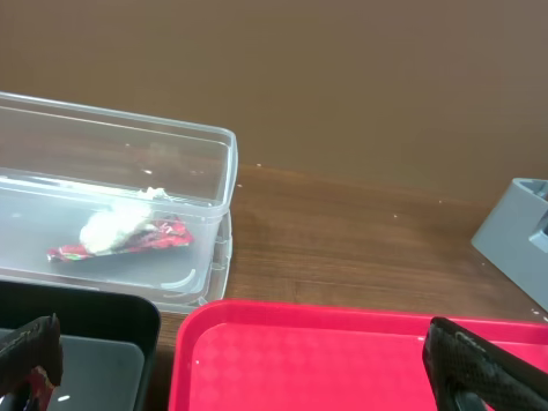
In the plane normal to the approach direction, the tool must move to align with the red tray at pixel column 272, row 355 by 2.2cm to the right and 16.7cm down.
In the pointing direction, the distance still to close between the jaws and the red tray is 14.4cm.
